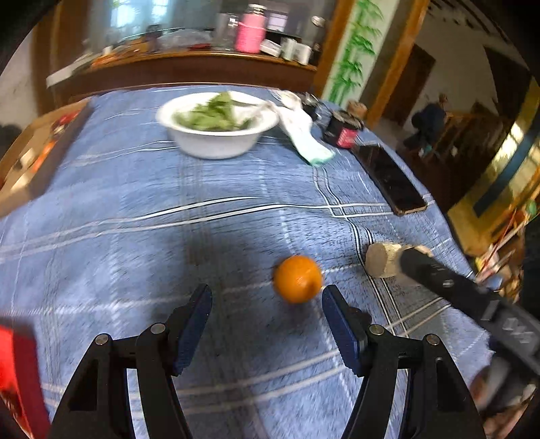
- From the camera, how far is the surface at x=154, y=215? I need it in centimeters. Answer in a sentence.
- The surface at x=154, y=215 has a depth from the camera of 16.9 cm.
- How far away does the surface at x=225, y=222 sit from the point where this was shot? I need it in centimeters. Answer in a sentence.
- The camera sees the surface at x=225, y=222 at a depth of 18.1 cm.
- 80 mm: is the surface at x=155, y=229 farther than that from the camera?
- Yes.
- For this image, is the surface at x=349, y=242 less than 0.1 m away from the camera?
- No.
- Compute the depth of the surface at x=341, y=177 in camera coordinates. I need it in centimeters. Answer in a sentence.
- The surface at x=341, y=177 is at a depth of 26.4 cm.
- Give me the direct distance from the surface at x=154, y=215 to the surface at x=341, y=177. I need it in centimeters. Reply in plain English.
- Straight-line distance, the surface at x=154, y=215 to the surface at x=341, y=177: 23.3 cm.
